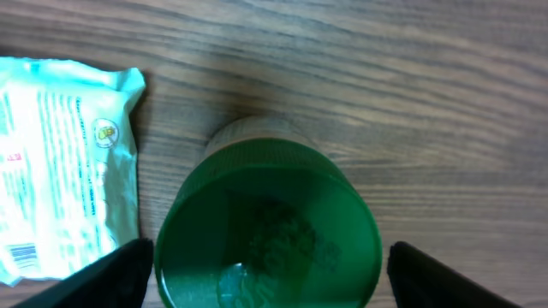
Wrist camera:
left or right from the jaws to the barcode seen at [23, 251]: left
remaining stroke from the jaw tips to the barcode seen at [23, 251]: 32 millimeters
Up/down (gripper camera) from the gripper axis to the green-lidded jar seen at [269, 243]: up
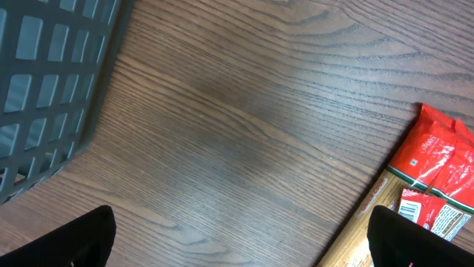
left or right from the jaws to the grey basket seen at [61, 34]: left
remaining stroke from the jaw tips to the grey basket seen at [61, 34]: 109 millimeters
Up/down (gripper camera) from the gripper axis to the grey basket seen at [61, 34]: up
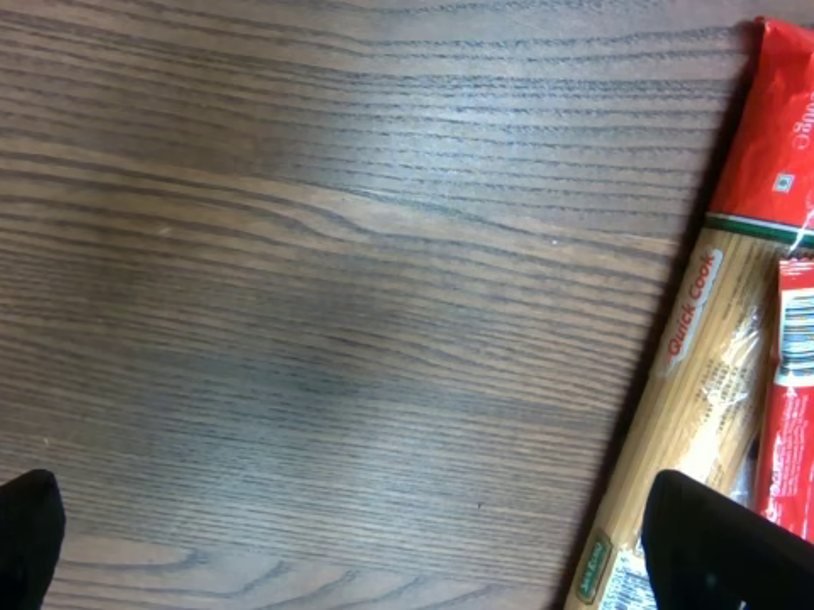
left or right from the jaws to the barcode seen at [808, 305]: right
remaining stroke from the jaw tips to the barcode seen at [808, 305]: 86 millimeters
